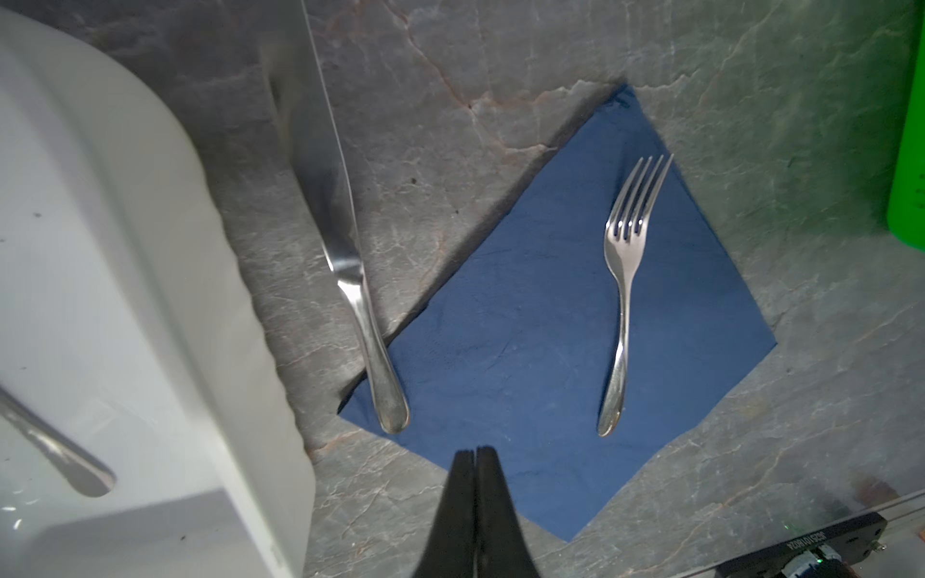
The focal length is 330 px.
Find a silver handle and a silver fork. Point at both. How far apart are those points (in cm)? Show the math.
Silver handle: at (390, 402), depth ≈ 17.3 cm
Silver fork: at (627, 223), depth ≈ 16.3 cm
Difference across the image ≈ 15.0 cm
Depth difference = 17.3 - 16.3 = 1.0 cm
Distance = sqrt(difference across the image^2 + depth difference^2) = sqrt(15.0^2 + 1.0^2) = 15.0 cm
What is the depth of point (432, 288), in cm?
15.9
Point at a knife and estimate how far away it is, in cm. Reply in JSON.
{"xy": [303, 117], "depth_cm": 12.4}
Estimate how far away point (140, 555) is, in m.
0.180
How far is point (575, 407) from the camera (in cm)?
20.2
